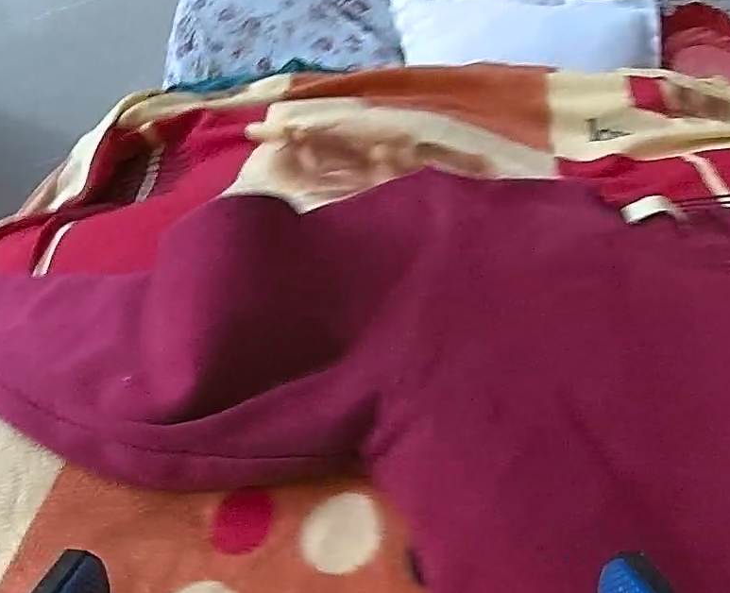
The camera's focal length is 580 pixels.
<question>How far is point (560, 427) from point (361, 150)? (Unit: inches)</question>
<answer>10.3 inches</answer>
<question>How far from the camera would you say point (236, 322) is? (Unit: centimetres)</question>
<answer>23.7 centimetres</answer>
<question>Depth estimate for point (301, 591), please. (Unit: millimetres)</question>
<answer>192 millimetres</answer>
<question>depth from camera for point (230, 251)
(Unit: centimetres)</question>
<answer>24.5 centimetres</answer>
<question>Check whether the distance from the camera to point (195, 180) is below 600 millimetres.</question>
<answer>yes</answer>
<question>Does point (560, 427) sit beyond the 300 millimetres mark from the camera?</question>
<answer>no</answer>
